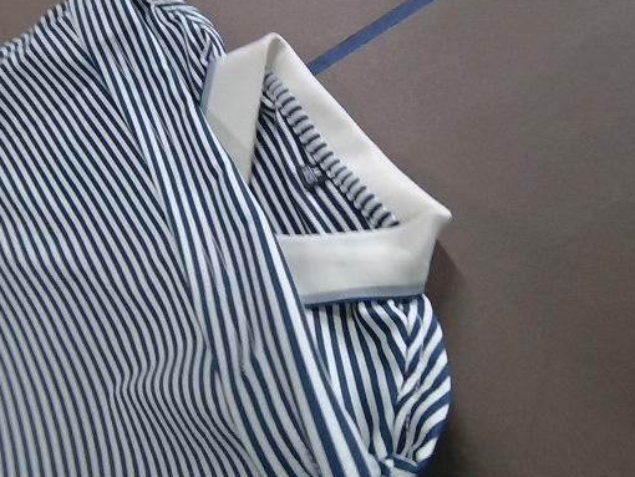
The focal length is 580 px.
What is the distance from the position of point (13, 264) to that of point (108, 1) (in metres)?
0.174

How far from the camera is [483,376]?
0.885 ft

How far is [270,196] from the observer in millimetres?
307

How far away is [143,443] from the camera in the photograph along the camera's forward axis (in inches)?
12.25

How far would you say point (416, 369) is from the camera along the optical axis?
259 millimetres

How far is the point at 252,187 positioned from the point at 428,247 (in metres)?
0.101

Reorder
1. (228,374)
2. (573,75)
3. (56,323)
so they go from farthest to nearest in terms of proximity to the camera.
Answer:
(56,323) → (573,75) → (228,374)

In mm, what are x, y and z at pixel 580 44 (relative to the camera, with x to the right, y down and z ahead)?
(140, -104, 310)

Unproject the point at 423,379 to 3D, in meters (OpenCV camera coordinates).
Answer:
(0.047, 0.063, 0.258)

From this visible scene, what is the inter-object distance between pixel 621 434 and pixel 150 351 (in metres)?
0.230

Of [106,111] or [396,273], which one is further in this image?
[106,111]

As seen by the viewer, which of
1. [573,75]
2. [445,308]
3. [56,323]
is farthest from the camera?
[56,323]

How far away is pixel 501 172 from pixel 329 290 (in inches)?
4.27

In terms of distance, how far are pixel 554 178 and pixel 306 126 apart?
0.130 metres

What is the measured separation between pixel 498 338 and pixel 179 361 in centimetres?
15.8

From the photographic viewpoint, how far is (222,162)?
300 millimetres

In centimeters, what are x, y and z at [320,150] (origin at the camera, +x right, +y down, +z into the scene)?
(0.2, -4.7, 30.6)

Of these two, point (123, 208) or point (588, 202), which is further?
point (123, 208)

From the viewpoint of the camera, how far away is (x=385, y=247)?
27.6cm

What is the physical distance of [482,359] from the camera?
0.272 metres

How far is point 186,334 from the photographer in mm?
295

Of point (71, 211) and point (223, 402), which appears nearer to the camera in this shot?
point (223, 402)

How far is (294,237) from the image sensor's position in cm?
29.3
